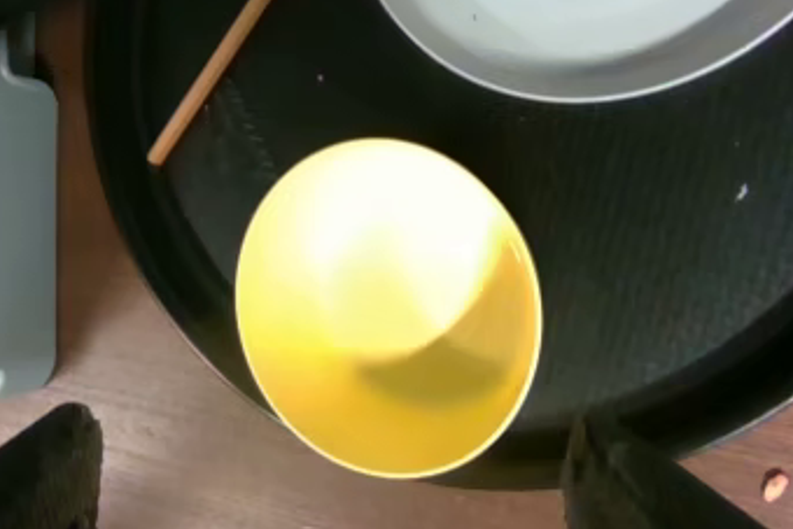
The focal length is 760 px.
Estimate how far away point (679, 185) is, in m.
0.267
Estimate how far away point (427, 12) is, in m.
0.307
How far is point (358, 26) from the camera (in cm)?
33.0
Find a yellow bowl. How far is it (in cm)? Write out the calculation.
Pixel: (388, 287)
Endpoints: (388, 140), (388, 476)
Size in pixels = 476 - 140 = 336 px
Real size: about 12.2 cm
Distance = focal length * real size / size in pixels = 760 * 12.2 / 336 = 27.6 cm
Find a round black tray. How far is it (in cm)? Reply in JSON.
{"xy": [740, 208], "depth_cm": 25.8}
